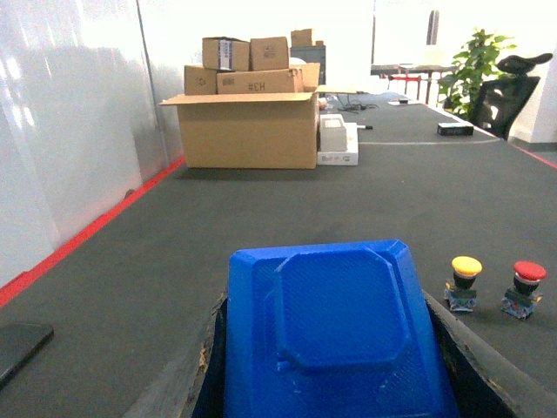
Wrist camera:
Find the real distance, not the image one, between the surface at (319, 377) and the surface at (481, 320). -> The distance is about 0.518 m.
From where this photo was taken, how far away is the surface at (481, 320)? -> I'd estimate 0.495 m.
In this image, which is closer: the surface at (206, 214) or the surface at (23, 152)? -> The nearer one is the surface at (23, 152).
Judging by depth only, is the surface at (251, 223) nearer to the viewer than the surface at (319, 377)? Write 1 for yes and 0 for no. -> 0
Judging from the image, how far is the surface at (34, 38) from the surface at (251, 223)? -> The distance is about 0.592 m.
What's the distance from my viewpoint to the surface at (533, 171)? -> Approximately 1.087 m.
